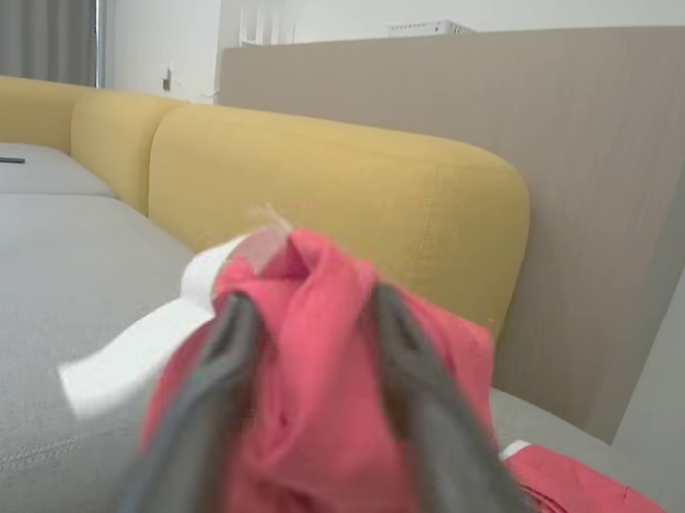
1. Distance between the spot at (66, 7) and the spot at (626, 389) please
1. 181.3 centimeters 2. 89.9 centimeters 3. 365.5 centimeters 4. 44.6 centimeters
3
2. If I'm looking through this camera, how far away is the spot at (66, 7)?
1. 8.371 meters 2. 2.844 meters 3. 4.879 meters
2
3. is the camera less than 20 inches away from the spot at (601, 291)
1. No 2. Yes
1
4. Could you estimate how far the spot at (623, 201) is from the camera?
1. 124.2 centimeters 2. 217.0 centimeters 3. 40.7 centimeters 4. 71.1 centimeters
4
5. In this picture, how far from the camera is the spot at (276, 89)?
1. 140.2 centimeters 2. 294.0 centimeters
1
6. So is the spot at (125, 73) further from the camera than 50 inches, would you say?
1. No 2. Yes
2
